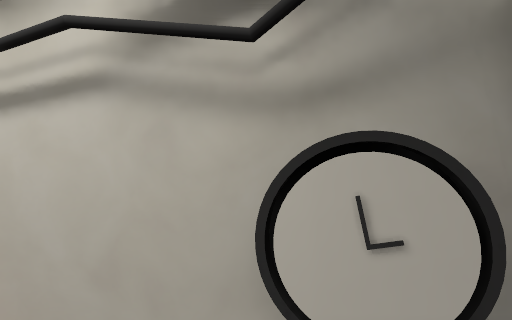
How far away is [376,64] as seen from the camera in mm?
726

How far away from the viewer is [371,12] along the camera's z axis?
0.728 m

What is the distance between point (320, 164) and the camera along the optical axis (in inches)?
22.39

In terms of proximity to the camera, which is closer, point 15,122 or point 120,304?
point 120,304

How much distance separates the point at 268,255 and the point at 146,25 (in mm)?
632

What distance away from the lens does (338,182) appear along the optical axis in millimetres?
561

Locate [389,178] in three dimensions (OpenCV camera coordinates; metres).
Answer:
(0.243, 0.034, 0.539)

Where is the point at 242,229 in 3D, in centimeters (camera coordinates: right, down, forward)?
(-3.7, 19.1, 81.4)

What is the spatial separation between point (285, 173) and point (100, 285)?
741 millimetres

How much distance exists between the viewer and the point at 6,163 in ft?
3.347

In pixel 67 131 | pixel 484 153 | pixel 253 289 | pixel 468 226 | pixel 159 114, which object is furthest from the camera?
pixel 67 131

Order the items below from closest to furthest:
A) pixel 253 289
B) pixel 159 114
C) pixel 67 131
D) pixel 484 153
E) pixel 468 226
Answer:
pixel 468 226 → pixel 484 153 → pixel 253 289 → pixel 159 114 → pixel 67 131

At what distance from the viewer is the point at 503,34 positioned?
66.1 centimetres

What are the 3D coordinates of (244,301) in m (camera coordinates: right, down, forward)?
(-0.032, 0.389, 0.815)

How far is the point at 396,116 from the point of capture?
71.6cm

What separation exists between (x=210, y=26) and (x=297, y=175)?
1.348 feet

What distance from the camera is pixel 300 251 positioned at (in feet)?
1.902

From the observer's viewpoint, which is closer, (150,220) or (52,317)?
(150,220)

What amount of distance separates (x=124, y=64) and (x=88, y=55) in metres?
0.137

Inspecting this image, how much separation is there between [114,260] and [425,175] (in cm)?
88.3

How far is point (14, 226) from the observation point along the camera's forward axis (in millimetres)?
1014

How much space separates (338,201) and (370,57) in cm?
39.2
